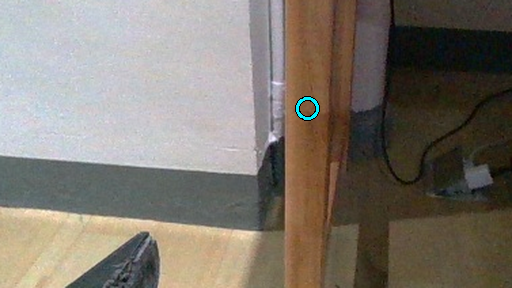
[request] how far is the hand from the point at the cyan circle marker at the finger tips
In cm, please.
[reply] 33.9 centimeters, roughly.
